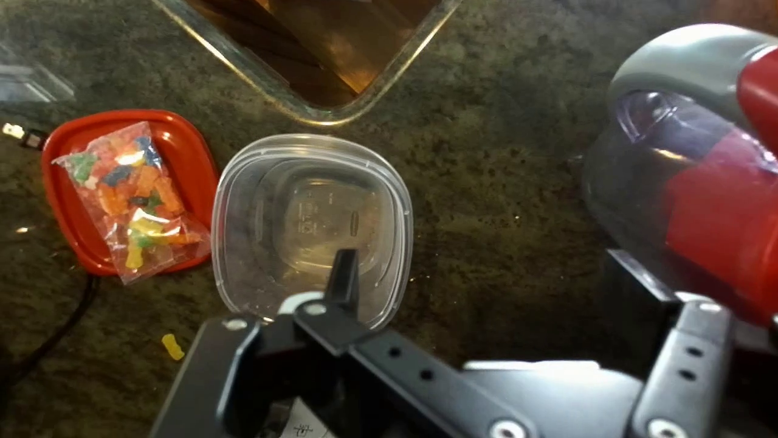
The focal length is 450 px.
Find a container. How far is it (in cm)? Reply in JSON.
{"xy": [312, 219], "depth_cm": 43.0}
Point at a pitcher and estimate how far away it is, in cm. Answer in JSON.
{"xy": [717, 201], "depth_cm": 20.9}
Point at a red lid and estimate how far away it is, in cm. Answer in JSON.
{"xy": [182, 146], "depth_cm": 41.1}
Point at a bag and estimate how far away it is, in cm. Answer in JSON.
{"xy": [131, 194], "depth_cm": 40.2}
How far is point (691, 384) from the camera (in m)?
0.08
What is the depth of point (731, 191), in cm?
20.3
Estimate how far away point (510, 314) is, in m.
0.45
